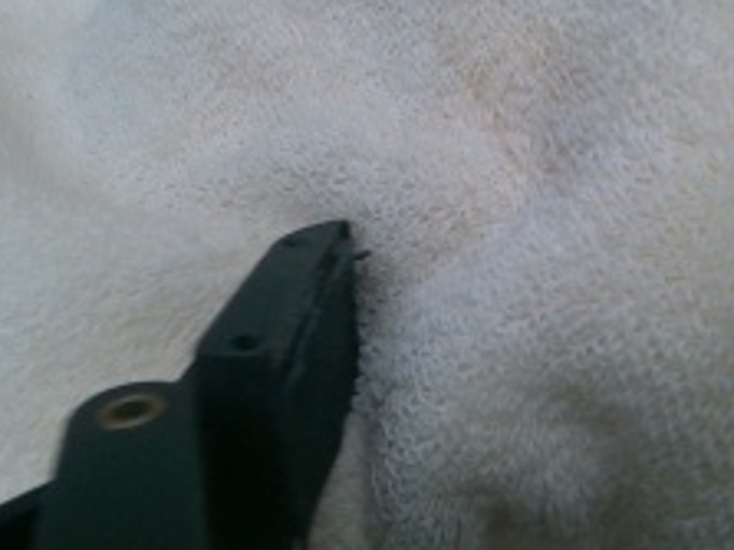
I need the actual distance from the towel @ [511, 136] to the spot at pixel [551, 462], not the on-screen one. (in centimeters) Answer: 4.0
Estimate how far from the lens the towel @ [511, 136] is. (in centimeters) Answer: 9.0
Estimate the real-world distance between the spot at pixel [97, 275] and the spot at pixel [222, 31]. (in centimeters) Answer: 4.1
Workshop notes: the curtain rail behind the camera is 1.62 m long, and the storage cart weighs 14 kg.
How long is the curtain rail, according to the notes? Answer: 1.62 m long
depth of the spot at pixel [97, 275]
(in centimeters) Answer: 10.7
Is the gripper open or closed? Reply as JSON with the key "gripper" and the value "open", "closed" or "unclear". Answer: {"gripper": "unclear"}
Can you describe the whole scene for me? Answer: A pale, whitish terry-cloth fabric that looks like a towel fills the view, with soft folds and shadowed creases. A black gripper part with small holes reaches in from the lower left, its tip against or just above the fabric. The image is somewhat blurry.
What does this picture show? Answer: It shows a black gripper part reaching over a rumpled, whitish terry-cloth fabric.
